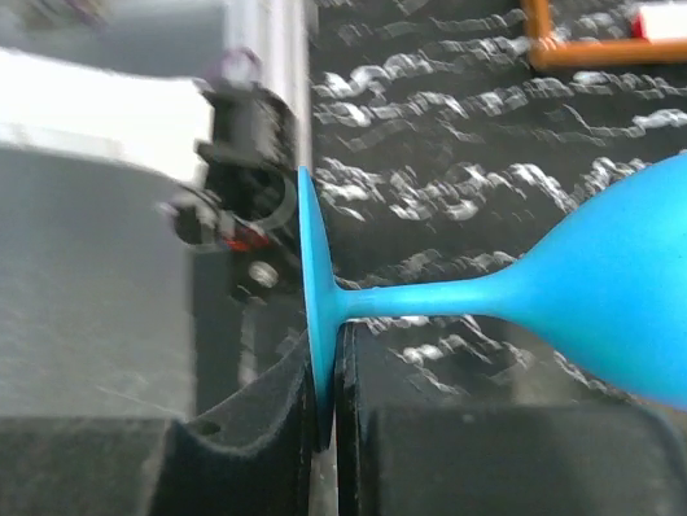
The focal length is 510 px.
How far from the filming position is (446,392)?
439mm

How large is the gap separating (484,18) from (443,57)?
0.065 m

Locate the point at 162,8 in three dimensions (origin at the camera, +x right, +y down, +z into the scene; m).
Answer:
(-0.216, -0.299, 0.624)

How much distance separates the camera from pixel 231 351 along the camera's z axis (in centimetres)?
47.8

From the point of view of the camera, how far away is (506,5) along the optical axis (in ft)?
1.820

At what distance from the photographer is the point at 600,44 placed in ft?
1.605

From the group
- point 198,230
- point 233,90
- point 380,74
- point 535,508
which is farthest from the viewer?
point 380,74

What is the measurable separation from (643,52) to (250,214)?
0.410 metres

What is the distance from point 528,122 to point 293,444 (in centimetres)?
49.3

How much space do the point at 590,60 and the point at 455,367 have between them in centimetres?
33.3

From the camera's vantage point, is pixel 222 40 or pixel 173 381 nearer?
pixel 173 381

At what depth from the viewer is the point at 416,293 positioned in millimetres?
138

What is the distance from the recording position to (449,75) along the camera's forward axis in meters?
0.537

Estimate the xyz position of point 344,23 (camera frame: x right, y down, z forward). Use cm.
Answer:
(0.1, -26.2, 57.8)

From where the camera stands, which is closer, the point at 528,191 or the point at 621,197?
the point at 621,197

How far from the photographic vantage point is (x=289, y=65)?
571 mm

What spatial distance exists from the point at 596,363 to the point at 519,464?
4.61 inches

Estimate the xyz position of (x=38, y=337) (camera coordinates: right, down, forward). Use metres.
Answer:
(-0.303, 0.079, 0.511)

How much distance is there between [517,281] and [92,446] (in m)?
0.121

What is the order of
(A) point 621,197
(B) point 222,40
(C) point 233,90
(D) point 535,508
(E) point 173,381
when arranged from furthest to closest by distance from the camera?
(B) point 222,40 → (E) point 173,381 → (C) point 233,90 → (A) point 621,197 → (D) point 535,508

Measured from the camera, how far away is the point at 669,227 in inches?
4.65

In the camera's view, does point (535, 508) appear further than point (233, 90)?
No

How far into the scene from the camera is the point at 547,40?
491mm
